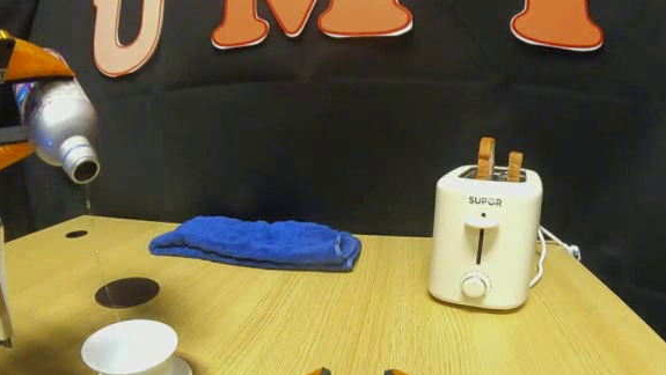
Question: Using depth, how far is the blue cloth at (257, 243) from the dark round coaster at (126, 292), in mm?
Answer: 230 millimetres

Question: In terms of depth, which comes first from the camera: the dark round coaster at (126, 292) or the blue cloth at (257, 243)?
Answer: the dark round coaster

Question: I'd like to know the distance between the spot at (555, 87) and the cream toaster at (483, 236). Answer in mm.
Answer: 312 millimetres

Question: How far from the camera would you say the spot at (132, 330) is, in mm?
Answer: 257 millimetres

